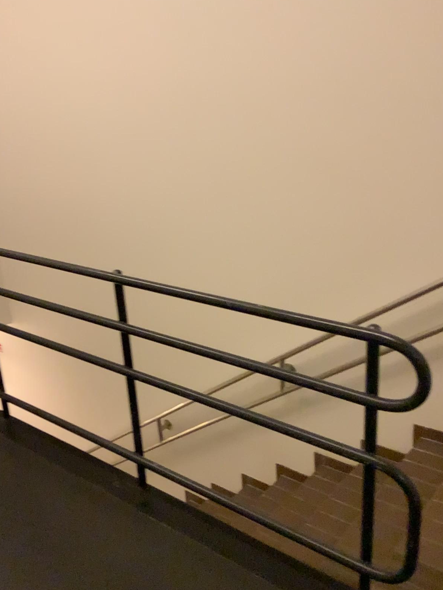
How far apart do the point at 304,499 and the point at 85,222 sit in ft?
7.40

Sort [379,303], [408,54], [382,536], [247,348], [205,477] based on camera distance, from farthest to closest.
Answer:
[205,477] > [247,348] > [379,303] > [408,54] > [382,536]

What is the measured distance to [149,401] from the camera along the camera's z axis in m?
4.09

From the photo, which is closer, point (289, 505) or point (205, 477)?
point (289, 505)

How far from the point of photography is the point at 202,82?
3.01 meters

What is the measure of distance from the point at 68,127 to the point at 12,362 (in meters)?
1.86

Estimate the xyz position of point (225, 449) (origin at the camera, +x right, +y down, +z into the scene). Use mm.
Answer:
(25, 997, 3815)

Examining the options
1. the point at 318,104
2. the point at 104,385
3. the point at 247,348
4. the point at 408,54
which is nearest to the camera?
the point at 408,54

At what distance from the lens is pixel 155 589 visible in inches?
72.2

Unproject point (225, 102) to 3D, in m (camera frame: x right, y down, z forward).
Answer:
(0.02, -0.96, 2.96)

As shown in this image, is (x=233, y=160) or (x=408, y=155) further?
(x=233, y=160)

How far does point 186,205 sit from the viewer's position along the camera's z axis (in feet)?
11.0

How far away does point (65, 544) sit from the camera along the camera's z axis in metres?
2.04

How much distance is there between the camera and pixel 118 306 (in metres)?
2.01

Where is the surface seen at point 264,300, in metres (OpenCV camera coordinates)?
(0.23, 0.03, 3.18)

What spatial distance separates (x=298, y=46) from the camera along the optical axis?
262cm

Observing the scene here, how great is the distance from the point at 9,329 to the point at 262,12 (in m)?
1.79

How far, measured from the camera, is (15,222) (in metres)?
4.46

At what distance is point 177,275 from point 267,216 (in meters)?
0.78

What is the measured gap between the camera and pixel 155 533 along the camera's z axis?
207cm

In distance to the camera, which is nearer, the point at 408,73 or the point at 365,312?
the point at 408,73

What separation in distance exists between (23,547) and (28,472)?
45 centimetres

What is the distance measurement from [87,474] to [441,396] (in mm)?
1645
